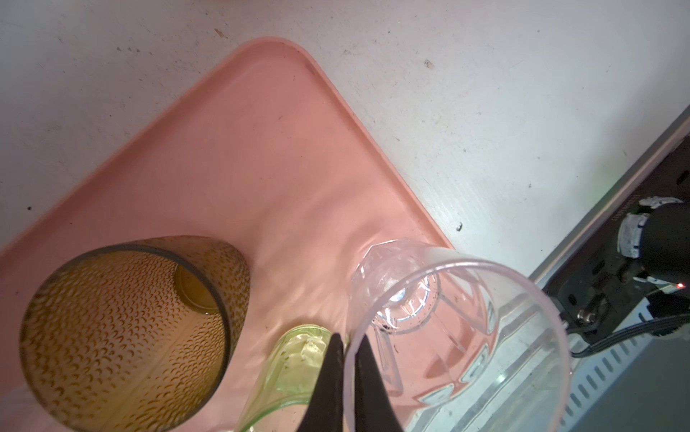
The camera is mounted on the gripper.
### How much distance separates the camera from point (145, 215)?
0.163 meters

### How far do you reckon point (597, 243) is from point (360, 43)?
0.251 meters

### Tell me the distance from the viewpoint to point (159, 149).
0.161 meters

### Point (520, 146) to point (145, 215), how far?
0.288 meters

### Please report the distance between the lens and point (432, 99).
0.188 meters

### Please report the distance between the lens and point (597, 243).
0.208 meters

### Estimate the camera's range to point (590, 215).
0.215 meters

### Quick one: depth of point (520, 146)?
0.201 meters

